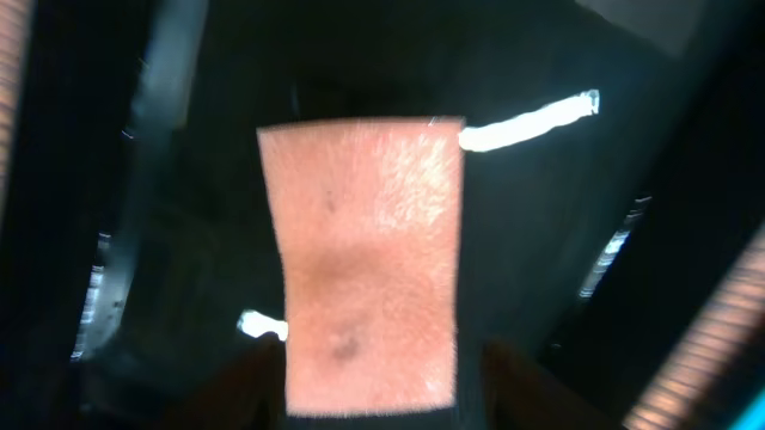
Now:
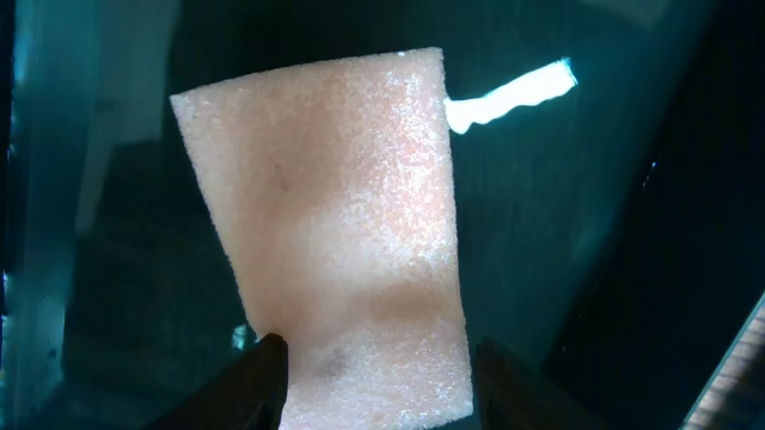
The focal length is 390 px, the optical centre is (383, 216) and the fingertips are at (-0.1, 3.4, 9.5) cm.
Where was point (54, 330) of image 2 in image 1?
[123, 284]
